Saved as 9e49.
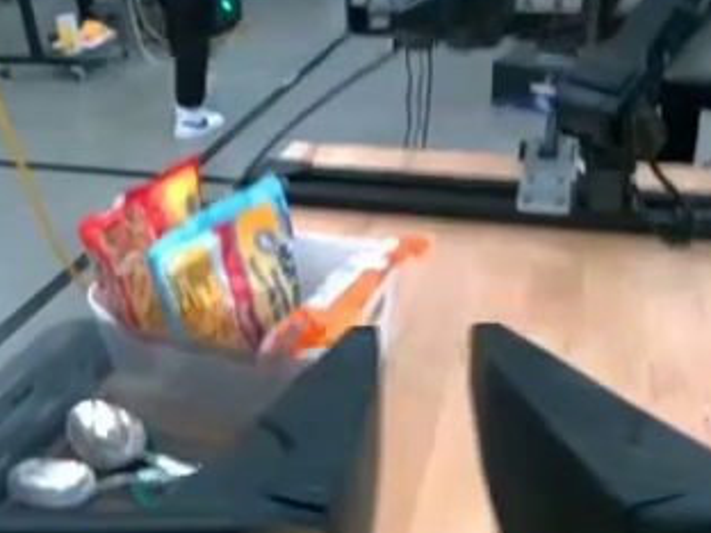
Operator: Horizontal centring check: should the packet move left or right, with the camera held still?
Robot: Right
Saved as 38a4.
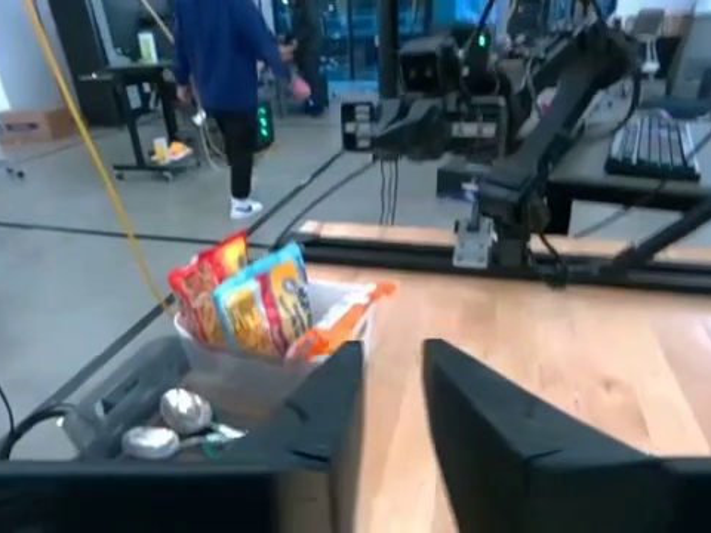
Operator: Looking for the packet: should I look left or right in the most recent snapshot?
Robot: Left
